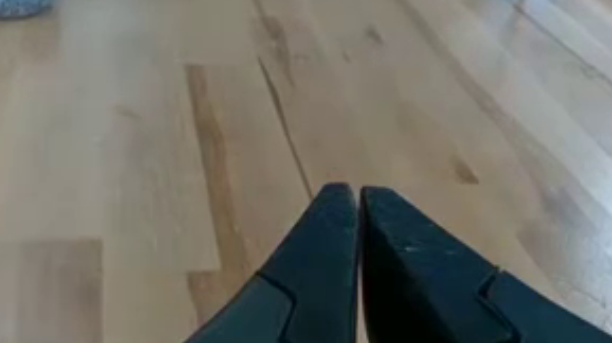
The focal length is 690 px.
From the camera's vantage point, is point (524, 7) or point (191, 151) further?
point (524, 7)

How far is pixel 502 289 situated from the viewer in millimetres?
73

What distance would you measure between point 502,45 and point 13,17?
1.018ft

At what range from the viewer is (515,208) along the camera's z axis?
32.1cm

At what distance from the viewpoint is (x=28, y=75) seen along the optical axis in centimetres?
34.6

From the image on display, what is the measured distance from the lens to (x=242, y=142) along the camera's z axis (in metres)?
0.330

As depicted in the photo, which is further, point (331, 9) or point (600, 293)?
point (331, 9)

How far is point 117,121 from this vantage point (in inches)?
12.85

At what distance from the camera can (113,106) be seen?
335mm

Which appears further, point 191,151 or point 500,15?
point 500,15

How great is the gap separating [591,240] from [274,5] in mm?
256

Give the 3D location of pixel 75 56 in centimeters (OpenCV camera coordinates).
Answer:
(-12.5, -6.3, 36.8)

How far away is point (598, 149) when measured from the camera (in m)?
0.374

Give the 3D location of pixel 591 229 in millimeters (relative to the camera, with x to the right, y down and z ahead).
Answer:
(130, 26, 317)

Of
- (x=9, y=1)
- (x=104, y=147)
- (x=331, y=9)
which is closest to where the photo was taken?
(x=104, y=147)

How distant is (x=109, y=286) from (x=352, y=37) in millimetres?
252

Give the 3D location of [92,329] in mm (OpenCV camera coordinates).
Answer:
(-70, 51, 232)

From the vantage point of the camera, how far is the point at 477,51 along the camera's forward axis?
45.1cm

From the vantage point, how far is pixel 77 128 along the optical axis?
1.045 feet

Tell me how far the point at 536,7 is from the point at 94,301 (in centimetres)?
42.4

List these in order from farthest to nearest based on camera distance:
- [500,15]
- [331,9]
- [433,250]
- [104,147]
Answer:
[500,15] > [331,9] > [104,147] > [433,250]

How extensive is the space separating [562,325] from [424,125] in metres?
0.307

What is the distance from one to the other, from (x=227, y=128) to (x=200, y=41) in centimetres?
9.0
